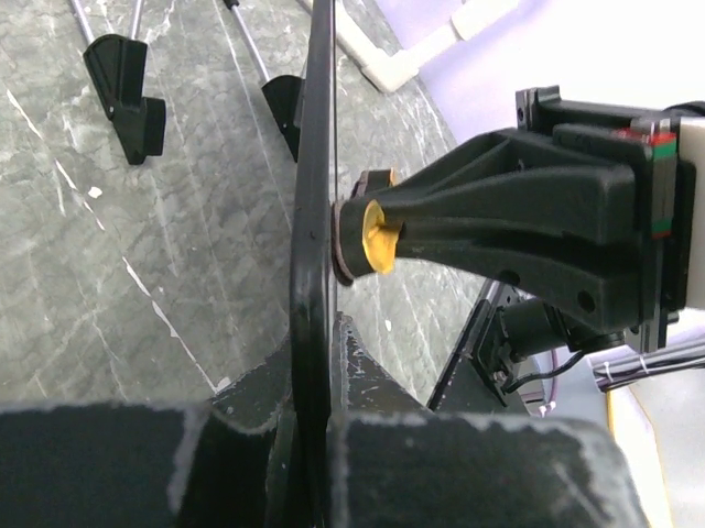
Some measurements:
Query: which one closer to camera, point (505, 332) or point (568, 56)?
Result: point (505, 332)
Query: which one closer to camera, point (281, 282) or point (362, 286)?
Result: point (281, 282)
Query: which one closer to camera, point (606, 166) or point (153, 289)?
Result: point (606, 166)
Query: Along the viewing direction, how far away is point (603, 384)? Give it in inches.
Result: 31.8
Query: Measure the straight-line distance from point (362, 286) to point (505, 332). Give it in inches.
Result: 9.1
